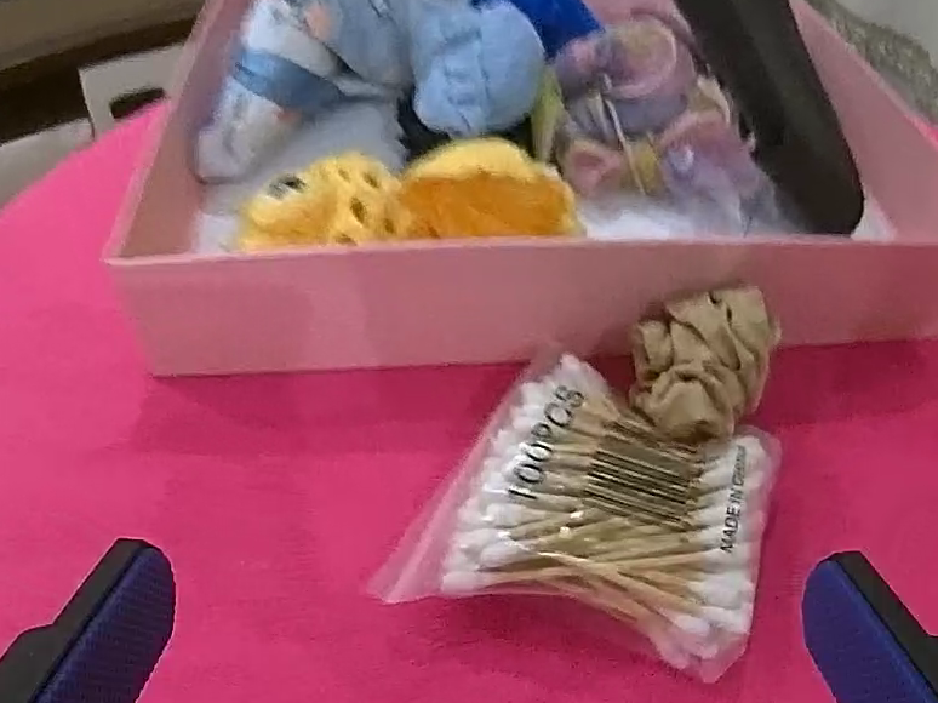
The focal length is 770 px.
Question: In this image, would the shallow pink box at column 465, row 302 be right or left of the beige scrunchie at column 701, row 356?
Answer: left

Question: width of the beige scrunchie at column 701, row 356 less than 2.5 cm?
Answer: no

